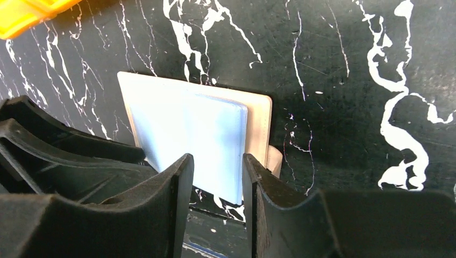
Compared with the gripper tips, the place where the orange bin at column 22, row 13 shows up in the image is higher.
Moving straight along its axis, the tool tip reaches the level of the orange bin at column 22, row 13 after 13.8 cm.
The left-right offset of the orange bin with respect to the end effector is 17.7 cm left.
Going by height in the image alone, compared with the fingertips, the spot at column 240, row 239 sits lower.
